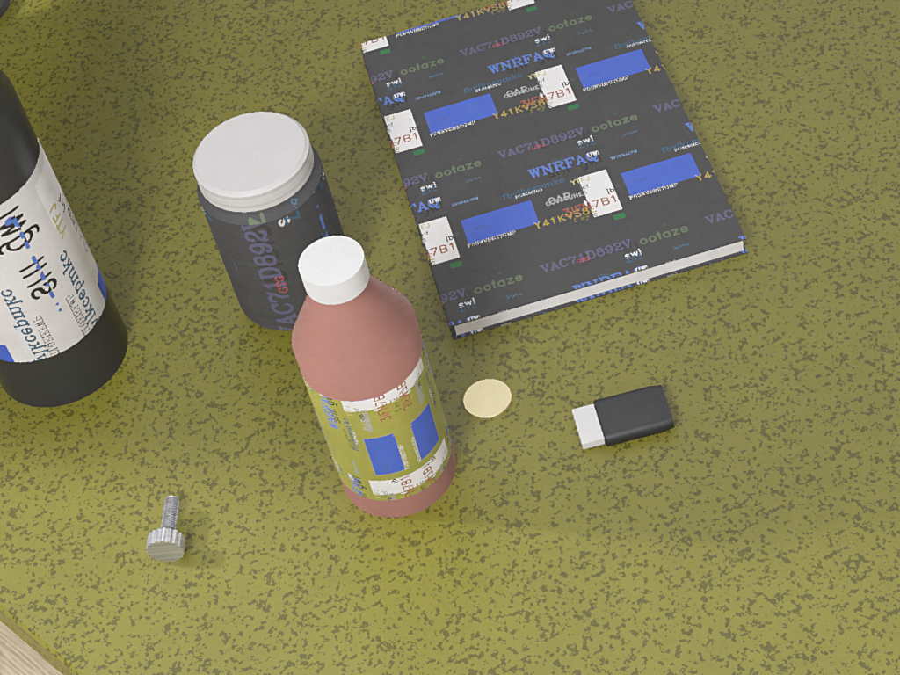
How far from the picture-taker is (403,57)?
1169 mm

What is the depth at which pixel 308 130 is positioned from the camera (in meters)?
1.160

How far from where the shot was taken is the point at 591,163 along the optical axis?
1.085 metres

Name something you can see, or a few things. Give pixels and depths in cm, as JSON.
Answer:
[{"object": "book", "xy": [545, 158], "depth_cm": 109.4}, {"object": "plug", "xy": [623, 417], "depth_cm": 97.1}]

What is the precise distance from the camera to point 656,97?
3.642ft

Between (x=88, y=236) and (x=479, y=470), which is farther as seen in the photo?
(x=88, y=236)

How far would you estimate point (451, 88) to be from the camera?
3.756 ft

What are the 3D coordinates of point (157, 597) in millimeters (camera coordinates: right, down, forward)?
(-146, 130, 961)

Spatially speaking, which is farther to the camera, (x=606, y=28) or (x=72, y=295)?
(x=606, y=28)

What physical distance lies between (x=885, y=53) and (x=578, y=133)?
18.7 centimetres

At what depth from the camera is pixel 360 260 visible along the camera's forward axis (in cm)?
86.1

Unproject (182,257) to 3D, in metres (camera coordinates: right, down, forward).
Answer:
(-0.154, -0.046, 1.110)

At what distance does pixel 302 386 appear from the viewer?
40.66 inches

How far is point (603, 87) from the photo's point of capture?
112.3 cm

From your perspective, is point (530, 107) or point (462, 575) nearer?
point (462, 575)

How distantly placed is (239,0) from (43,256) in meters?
0.332

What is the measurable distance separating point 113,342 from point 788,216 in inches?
14.79

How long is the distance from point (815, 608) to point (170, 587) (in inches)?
12.51
